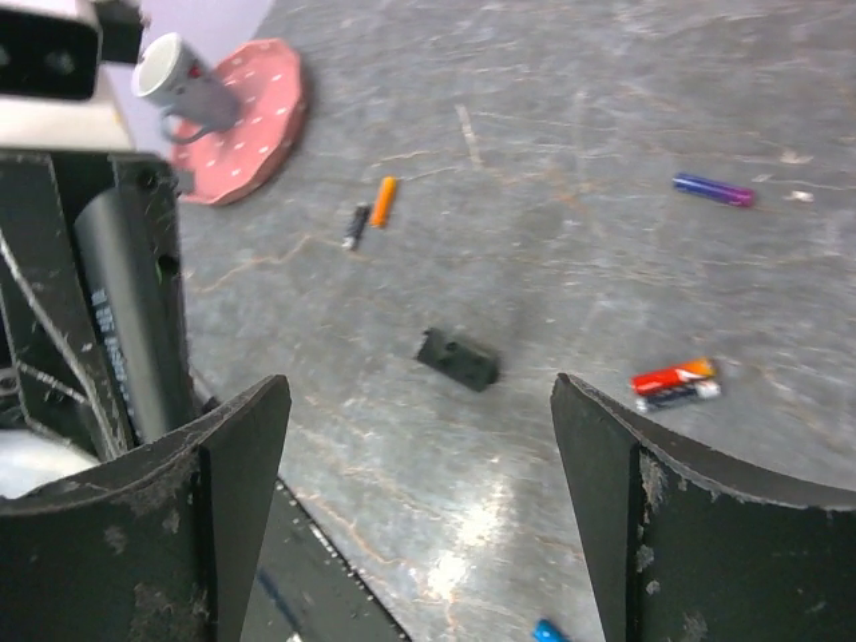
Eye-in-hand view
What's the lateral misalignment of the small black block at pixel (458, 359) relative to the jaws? Roughly 2.6 centimeters to the right for the small black block at pixel (458, 359).
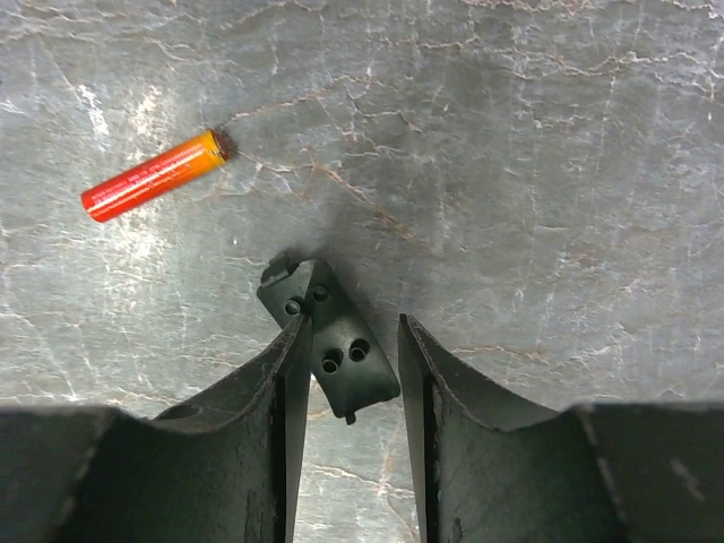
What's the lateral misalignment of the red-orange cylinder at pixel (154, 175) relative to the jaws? Roughly 5.6 centimeters to the left for the red-orange cylinder at pixel (154, 175).
